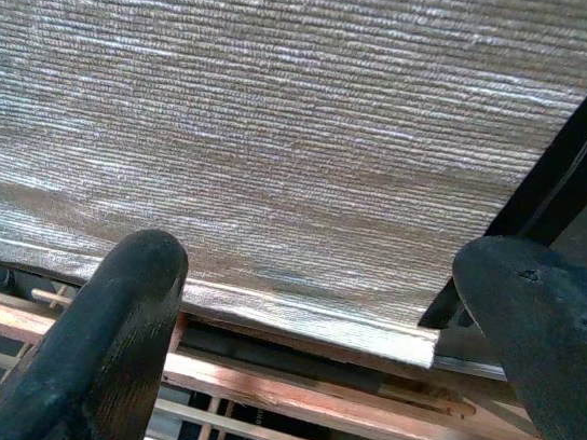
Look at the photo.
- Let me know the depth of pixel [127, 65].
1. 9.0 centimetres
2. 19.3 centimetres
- 1
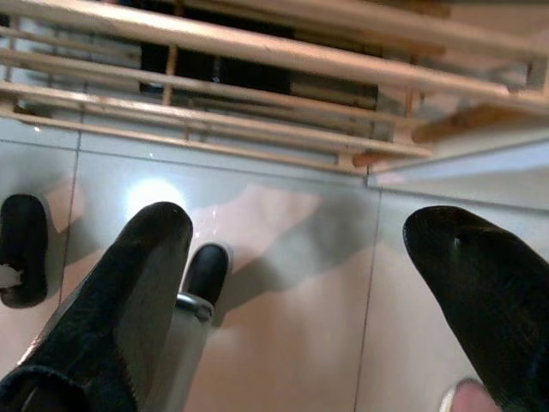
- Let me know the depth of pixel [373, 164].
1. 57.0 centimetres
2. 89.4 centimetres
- 1
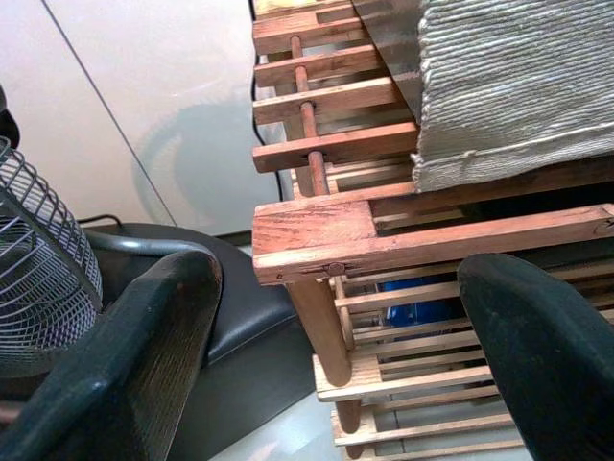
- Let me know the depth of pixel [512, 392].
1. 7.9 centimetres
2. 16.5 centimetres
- 1
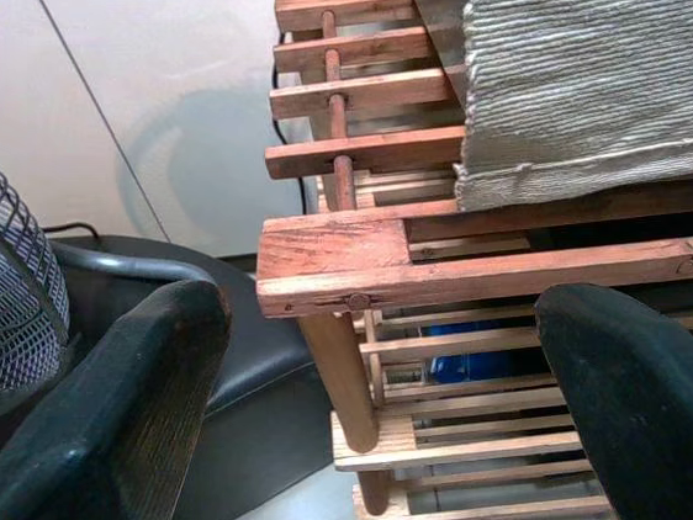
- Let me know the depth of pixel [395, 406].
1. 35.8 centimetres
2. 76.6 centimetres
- 1
